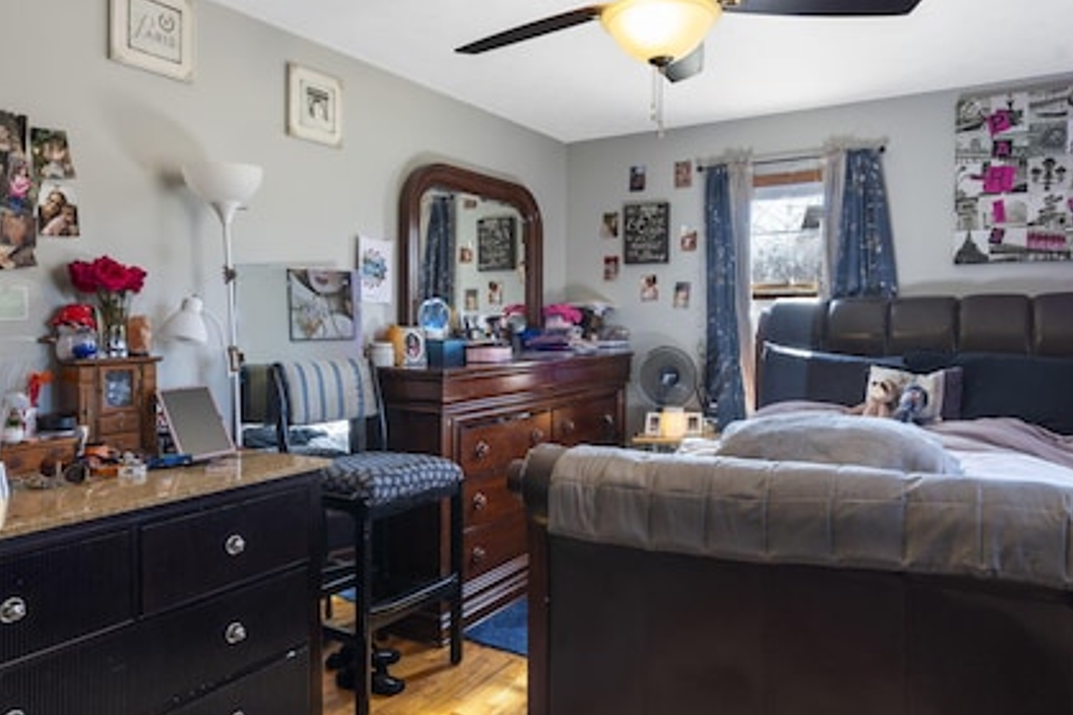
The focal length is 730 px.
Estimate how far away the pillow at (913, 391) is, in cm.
313.2
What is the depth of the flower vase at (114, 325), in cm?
223.6
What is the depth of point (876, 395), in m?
3.16
